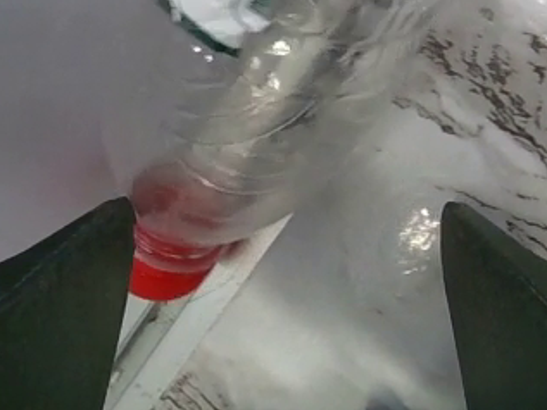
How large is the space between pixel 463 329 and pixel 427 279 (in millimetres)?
32

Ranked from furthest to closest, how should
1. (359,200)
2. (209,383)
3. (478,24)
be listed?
(209,383) → (359,200) → (478,24)

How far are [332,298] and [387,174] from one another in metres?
0.035

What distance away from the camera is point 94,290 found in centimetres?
12.5

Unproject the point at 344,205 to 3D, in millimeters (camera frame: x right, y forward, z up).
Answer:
(17, 164, 0)

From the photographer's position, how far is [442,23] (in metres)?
0.144

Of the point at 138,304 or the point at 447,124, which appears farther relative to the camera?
the point at 138,304

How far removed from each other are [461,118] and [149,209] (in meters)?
0.071

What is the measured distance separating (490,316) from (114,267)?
7.2 cm

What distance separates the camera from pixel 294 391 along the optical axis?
181mm

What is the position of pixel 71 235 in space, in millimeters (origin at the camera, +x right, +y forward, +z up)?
(-36, 123, -5)

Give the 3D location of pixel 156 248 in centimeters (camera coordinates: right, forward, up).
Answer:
(-2.6, 15.5, -1.0)

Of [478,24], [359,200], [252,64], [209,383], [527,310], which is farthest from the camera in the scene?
[209,383]

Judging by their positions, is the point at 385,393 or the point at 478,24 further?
the point at 385,393

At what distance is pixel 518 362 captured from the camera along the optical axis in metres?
0.093

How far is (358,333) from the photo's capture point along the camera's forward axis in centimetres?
16.9

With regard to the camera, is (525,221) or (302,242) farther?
(302,242)

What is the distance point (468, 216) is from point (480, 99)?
0.092 ft

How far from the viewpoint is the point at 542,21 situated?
0.134 m

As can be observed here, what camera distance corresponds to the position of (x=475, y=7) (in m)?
0.140

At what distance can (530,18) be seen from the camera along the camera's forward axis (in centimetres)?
13.5

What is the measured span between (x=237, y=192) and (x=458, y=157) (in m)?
0.050

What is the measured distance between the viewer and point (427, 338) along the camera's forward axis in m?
0.161
